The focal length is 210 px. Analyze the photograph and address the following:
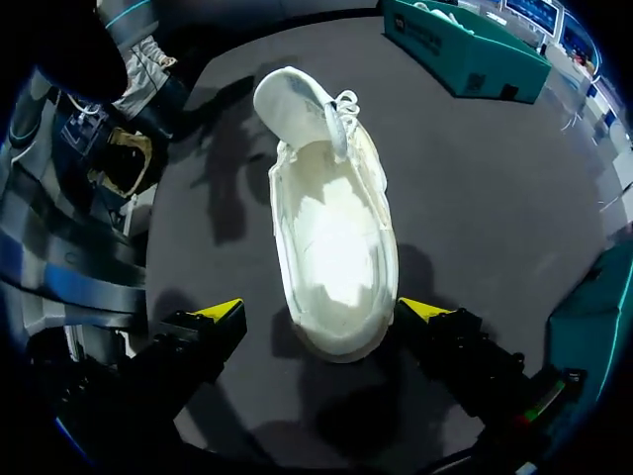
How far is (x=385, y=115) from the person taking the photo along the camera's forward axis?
27.8 centimetres

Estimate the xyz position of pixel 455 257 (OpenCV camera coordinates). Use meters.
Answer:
(0.149, 0.033, 0.197)

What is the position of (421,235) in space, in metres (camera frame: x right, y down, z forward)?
(0.111, 0.008, 0.214)

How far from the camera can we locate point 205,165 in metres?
0.32

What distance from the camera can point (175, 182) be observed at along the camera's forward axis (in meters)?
0.32

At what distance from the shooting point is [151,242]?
288mm

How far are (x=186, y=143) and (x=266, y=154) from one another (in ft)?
0.75

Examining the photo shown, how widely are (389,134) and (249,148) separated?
0.21 metres

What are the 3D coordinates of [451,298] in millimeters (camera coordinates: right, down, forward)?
(140, 76, 185)

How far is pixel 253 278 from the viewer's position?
23.3cm

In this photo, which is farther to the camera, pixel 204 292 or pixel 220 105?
pixel 220 105

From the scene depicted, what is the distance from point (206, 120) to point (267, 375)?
0.48 metres

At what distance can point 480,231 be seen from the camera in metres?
0.20

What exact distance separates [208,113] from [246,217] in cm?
31.9

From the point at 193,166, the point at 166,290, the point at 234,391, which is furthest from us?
the point at 193,166

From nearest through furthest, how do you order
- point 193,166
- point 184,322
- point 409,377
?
point 184,322
point 409,377
point 193,166

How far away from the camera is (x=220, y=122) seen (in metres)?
0.35

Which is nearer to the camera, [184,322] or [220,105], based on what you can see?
[184,322]

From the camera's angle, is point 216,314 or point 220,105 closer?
point 216,314

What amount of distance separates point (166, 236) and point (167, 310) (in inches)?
4.86

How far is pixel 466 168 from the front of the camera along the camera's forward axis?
0.23 metres

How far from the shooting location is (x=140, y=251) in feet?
1.78

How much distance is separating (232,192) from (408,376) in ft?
1.06
